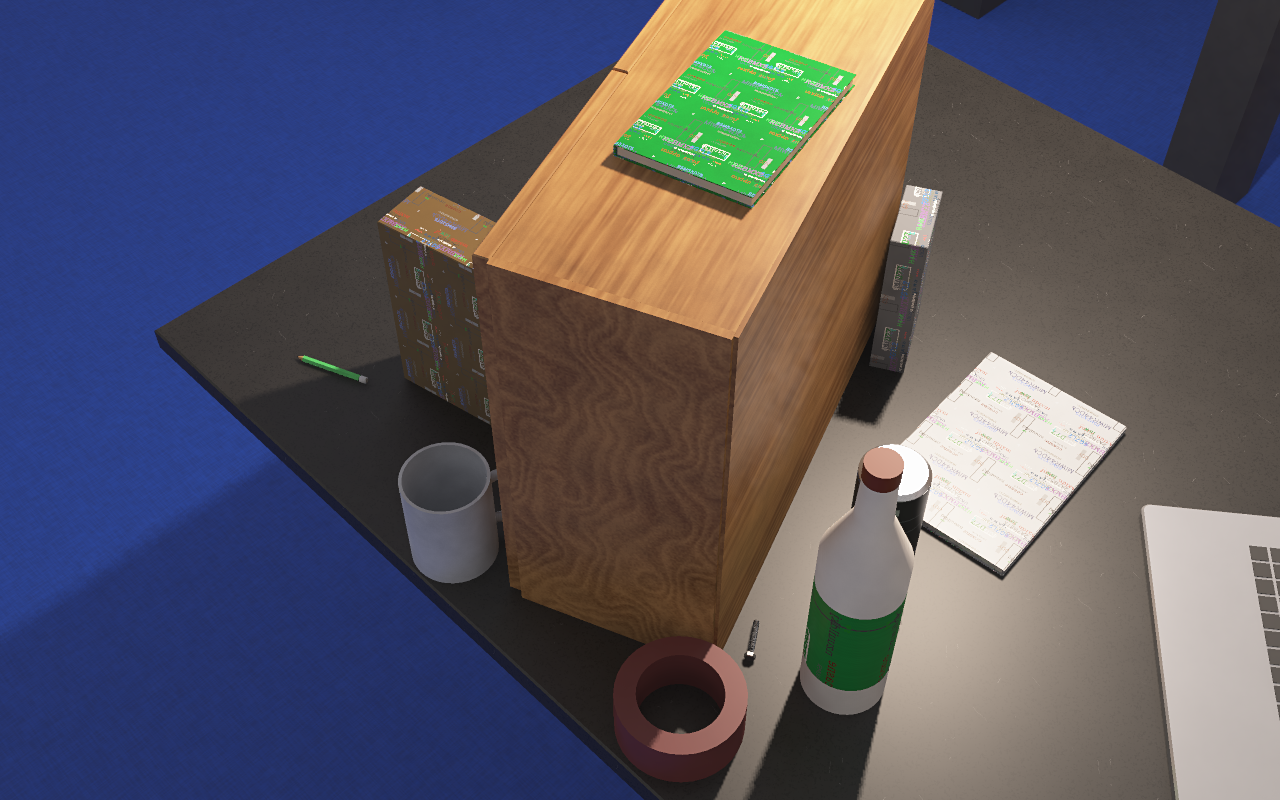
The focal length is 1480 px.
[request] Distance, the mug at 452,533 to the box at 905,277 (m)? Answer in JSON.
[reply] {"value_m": 0.51}
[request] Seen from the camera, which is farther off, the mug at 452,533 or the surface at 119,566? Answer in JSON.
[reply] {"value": "surface at 119,566"}
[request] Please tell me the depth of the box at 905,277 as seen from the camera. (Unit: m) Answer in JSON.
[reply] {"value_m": 1.46}
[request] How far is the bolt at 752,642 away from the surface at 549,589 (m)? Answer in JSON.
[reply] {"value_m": 0.19}
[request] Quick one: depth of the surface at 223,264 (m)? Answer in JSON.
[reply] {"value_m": 3.02}
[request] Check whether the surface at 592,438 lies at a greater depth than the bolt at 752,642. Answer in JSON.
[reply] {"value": false}
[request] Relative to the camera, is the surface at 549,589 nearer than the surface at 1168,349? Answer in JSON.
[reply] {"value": true}
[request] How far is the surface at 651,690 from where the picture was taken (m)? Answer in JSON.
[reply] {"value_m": 1.30}
